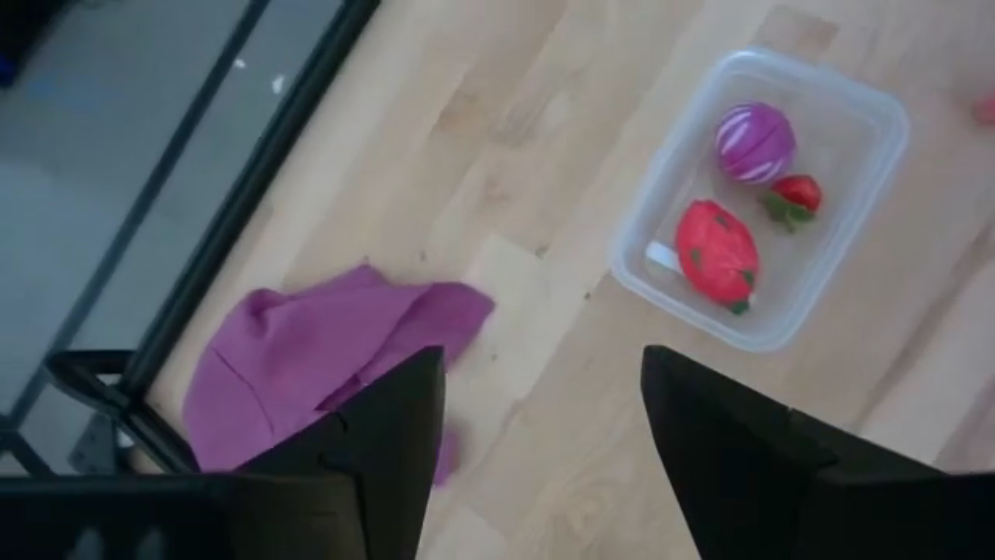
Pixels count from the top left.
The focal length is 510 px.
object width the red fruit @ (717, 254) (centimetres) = 5.9
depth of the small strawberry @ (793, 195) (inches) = 12.7
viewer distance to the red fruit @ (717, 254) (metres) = 0.312
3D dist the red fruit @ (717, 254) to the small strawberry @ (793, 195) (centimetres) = 6.8
